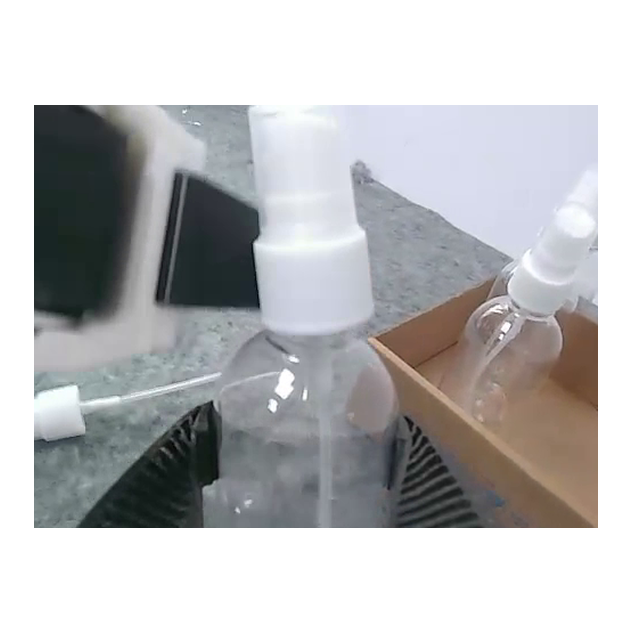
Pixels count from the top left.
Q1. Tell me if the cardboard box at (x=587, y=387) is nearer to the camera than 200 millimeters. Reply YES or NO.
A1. NO

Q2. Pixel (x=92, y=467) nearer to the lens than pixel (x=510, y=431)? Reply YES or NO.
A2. YES

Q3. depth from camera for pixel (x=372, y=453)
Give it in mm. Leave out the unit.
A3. 111

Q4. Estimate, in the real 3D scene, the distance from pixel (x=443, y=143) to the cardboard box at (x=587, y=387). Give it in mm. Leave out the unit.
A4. 290

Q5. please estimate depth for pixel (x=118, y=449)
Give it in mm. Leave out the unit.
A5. 263

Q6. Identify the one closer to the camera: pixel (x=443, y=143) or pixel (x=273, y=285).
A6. pixel (x=273, y=285)

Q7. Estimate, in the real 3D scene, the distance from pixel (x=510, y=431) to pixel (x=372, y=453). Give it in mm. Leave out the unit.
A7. 233

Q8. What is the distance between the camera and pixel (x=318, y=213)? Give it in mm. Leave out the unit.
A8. 95

